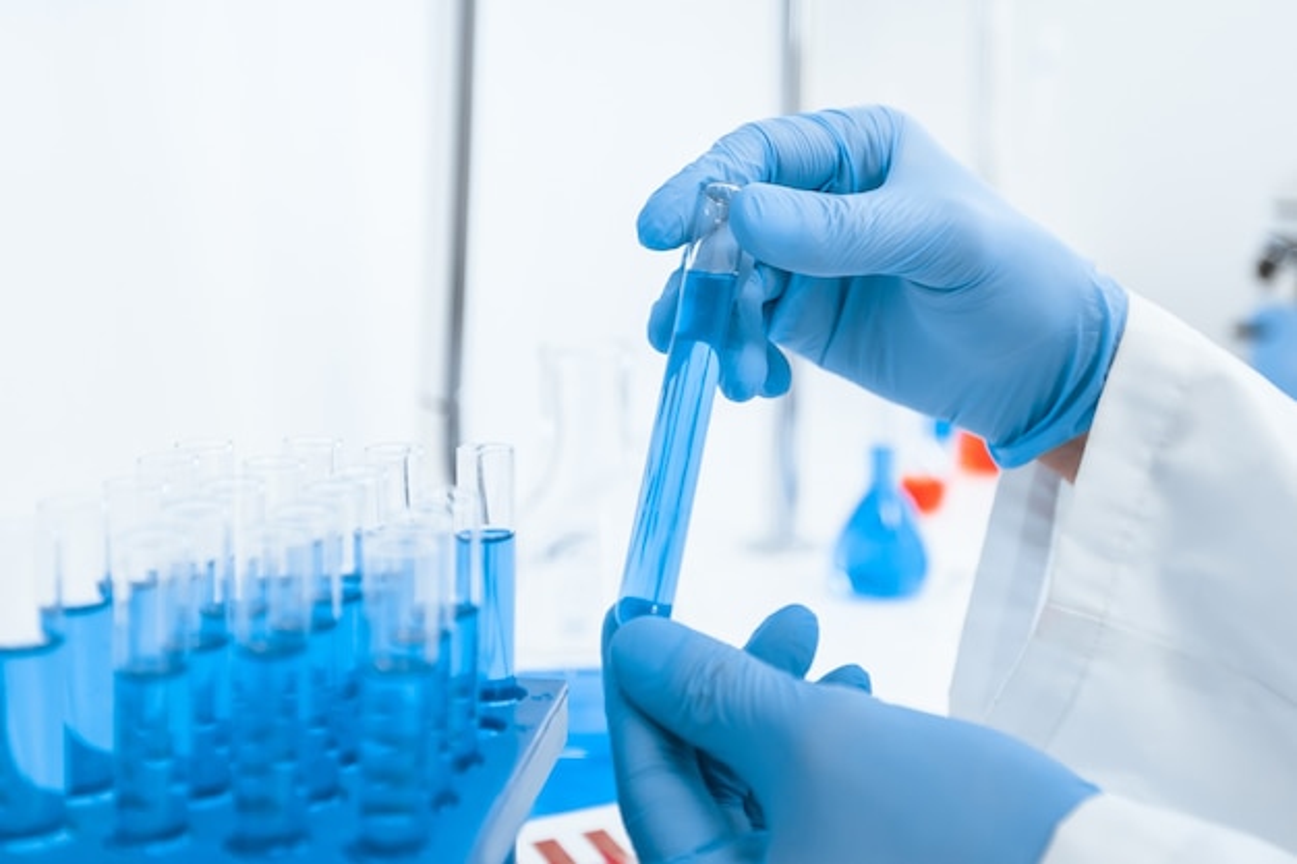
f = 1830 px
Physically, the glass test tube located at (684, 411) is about 12.9 centimeters in length.
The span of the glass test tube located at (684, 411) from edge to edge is 1.5 centimeters.
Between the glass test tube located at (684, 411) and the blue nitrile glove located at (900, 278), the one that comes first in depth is the glass test tube.
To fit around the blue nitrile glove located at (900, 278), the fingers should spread 8.3 centimeters.
